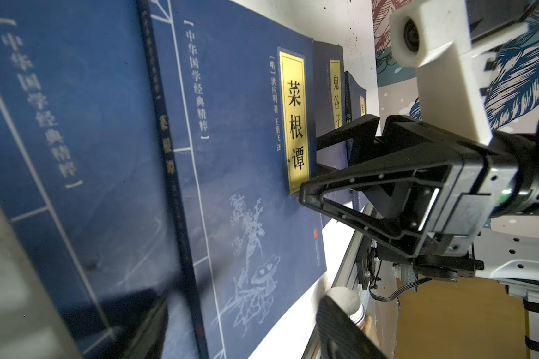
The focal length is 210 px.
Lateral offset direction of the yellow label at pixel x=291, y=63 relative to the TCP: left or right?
For the yellow label at pixel x=291, y=63, it's right.
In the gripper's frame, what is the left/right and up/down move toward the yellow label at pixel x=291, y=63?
You'd move 3.9 cm right and 9.2 cm up.
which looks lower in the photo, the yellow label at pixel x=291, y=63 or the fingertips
In the photo, the fingertips appear lower than the yellow label at pixel x=291, y=63.
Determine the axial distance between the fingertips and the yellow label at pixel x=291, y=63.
11.4 cm ahead.
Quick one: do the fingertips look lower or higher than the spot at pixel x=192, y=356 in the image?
The fingertips are higher in the image.
